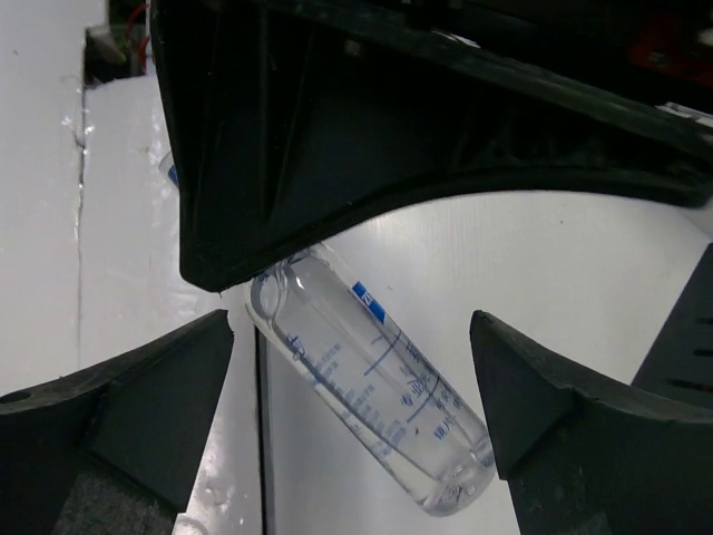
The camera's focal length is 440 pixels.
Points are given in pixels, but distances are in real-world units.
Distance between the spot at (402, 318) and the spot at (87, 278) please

0.275 metres

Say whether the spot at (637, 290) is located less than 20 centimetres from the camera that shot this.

no

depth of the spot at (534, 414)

0.092 metres

